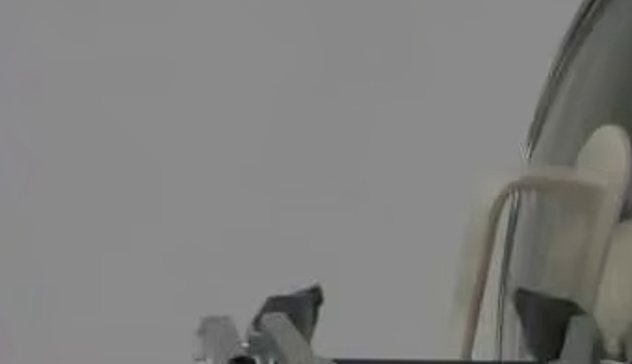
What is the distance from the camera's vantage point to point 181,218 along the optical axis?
21.46 inches

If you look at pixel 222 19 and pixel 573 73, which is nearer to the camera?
pixel 573 73

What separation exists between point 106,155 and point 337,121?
194mm

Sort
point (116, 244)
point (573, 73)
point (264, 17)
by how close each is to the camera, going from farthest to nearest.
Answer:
point (116, 244)
point (264, 17)
point (573, 73)

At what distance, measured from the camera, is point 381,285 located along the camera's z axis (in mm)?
549

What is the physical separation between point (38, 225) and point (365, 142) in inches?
11.22

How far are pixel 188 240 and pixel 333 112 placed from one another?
166 millimetres

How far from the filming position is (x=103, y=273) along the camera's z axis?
558 mm

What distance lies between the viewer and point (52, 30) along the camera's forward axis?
20.53 inches

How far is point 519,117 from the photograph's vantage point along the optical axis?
517 millimetres

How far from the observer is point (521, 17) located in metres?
0.501

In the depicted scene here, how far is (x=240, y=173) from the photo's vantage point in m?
0.535

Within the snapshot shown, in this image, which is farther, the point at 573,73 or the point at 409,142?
the point at 409,142

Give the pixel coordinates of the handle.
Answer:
(605, 162)

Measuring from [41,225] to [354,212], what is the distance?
10.37 inches

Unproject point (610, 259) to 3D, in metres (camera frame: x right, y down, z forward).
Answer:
(0.143, 0.038, 0.283)

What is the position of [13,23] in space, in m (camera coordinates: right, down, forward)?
(-0.241, -0.129, 0.523)

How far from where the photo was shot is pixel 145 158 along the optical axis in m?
0.538
